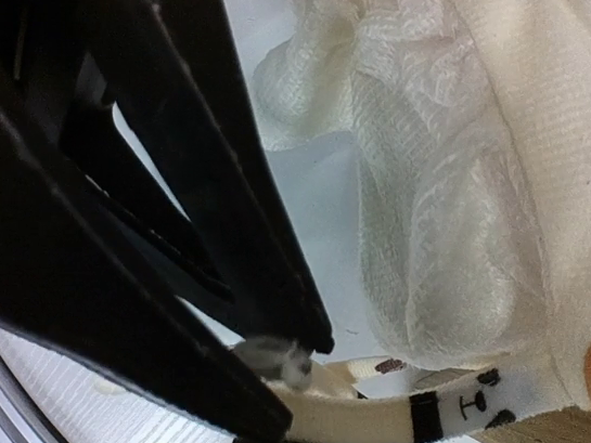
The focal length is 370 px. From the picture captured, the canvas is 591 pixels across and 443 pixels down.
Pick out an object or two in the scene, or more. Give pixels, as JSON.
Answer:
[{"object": "tie", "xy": [399, 416]}]

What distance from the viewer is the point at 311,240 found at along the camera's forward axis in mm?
186

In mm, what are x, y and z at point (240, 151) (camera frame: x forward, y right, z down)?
(47, -7, -9)

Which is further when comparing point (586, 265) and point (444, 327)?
point (444, 327)

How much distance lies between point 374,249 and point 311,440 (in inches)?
2.24

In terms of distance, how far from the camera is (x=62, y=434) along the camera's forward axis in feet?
0.489

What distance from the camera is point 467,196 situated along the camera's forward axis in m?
0.057

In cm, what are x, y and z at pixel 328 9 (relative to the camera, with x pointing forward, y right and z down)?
(7.2, 0.7, -4.6)

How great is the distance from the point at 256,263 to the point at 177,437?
150 millimetres

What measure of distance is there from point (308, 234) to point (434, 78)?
0.130 meters

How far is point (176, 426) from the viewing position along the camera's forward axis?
0.157m

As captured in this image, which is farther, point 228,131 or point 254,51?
point 254,51

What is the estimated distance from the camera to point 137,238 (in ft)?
0.221

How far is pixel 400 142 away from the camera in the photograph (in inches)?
3.21

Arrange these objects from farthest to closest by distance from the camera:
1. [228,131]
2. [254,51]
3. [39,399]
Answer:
[254,51]
[39,399]
[228,131]

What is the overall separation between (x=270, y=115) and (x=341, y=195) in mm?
86

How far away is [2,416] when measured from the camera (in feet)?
0.454

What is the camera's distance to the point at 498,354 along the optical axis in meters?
0.063
